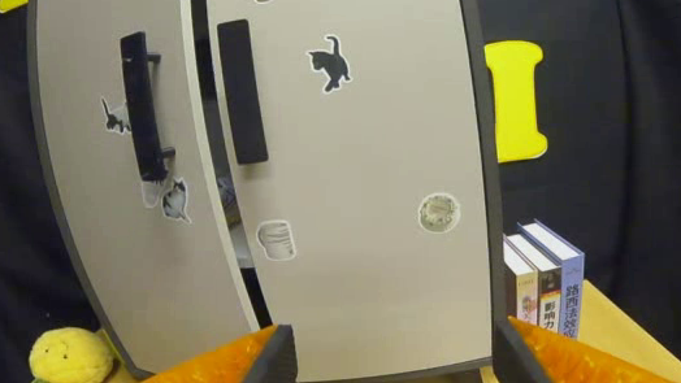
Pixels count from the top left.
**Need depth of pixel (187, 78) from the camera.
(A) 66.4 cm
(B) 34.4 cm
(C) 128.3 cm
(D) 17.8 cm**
B

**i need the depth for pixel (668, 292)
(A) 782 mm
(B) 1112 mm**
A

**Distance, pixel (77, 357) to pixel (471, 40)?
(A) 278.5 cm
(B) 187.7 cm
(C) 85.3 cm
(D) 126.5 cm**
C

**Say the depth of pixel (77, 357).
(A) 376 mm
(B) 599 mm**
B

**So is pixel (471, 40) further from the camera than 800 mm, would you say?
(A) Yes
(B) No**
B

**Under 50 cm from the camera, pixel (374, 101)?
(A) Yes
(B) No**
A

